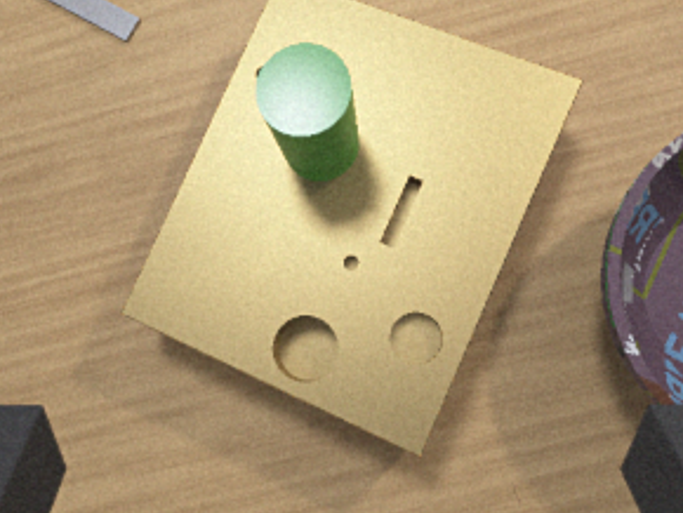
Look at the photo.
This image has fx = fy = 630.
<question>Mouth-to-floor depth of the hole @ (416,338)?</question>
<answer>About 6 mm.</answer>
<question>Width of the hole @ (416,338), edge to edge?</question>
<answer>About 18 mm.</answer>
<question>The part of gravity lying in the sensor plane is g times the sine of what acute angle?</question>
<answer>About 9°.</answer>
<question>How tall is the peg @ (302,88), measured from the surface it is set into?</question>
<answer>About 48 mm.</answer>
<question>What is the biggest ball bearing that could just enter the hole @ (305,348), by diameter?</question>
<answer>About 23 mm.</answer>
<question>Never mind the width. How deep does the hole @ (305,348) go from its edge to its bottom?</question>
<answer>About 14 mm.</answer>
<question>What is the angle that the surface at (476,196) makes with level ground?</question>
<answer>About 0°.</answer>
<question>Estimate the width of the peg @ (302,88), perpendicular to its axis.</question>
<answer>About 27 mm.</answer>
